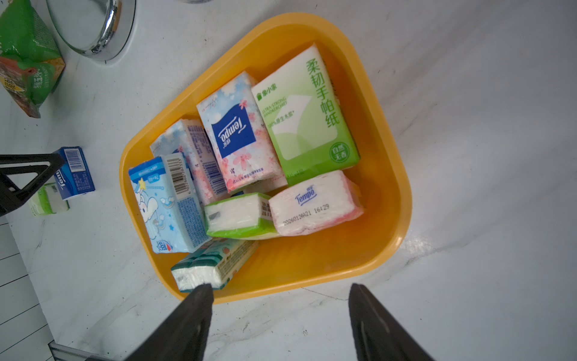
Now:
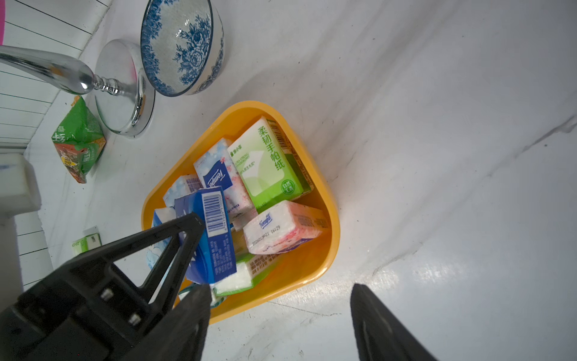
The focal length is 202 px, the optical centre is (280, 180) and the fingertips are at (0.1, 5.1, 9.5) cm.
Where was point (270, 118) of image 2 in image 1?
[325, 48]
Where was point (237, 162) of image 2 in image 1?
[267, 109]
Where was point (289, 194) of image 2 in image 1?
[340, 162]
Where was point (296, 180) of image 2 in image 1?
[352, 144]
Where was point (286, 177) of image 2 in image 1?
[339, 139]
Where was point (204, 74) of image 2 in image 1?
out of view
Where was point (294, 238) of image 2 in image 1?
[341, 221]
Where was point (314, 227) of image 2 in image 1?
[360, 208]
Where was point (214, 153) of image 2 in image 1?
[231, 93]
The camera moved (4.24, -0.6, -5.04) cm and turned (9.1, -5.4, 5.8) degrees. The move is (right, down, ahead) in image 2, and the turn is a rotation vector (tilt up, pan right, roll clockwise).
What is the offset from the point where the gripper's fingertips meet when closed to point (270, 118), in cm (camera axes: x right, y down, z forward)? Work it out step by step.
Match in image 1: (325, 48)
Lens distortion: small
With the camera's turn undone = (325, 48) rotated by (-9.1, 5.4, -5.8) degrees = (329, 83)
Parallax in x = 329 - 270 = 59 px
Pixels from centre = 329 - 280 = 49 px
Depth = (focal length * move right - pixels from centre * move ahead) / parallax = (202 * 4.24 - 49 * (-5.04)) / 59 = (856.48 - (-246.96)) / 59 = 1103.44 / 59 = 18.7 cm
Right of the camera: about -1.0 cm
Down from the camera: about -5.3 cm
Offset = (right, down, depth) - fingertips = (-1.0, -5.3, 18.7) - (0.1, 5.1, 9.5) = (-1.1, -10.4, 9.2) cm
Between the fingers? no
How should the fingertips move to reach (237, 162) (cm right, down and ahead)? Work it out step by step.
Match in image 1: (267, 109)
Lens distortion: small
With the camera's turn undone = (267, 109) rotated by (-9.1, 5.4, -5.8) degrees = (281, 144)
Parallax in x = 281 - 237 = 44 px
Pixels from centre = 281 - 280 = 1 px
Depth = (focal length * move right - pixels from centre * move ahead) / parallax = (202 * 4.24 - 1 * (-5.04)) / 44 = (856.48 - (-5.04)) / 44 = 861.52 / 44 = 19.6 cm
Right of the camera = (x - centre x) * depth / focal length = (237 - 280) * 19.6 / 202 = -4.2 cm
Down from the camera = (y - centre y) * depth / focal length = (162 - 180) * 19.6 / 202 = -1.7 cm
Offset = (right, down, depth) - fingertips = (-4.2, -1.7, 19.6) - (0.1, 5.1, 9.5) = (-4.3, -6.8, 10.1) cm
Between the fingers? no
